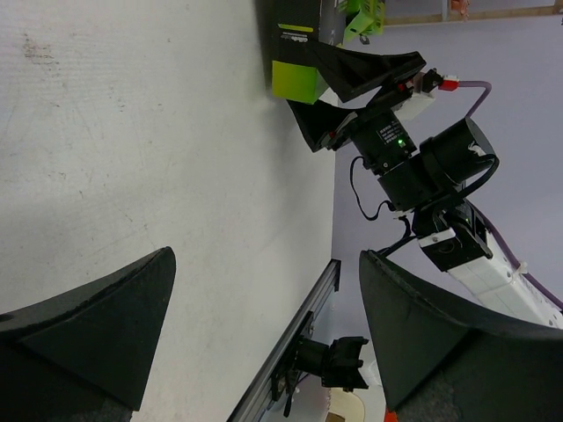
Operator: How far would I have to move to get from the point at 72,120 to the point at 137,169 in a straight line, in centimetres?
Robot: 6.0 centimetres
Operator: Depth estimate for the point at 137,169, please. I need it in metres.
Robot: 0.261 metres
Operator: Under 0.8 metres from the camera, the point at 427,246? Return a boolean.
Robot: True
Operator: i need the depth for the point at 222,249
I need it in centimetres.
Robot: 38.9 centimetres
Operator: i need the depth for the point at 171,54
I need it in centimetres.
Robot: 27.6 centimetres
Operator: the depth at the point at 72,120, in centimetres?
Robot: 20.9 centimetres
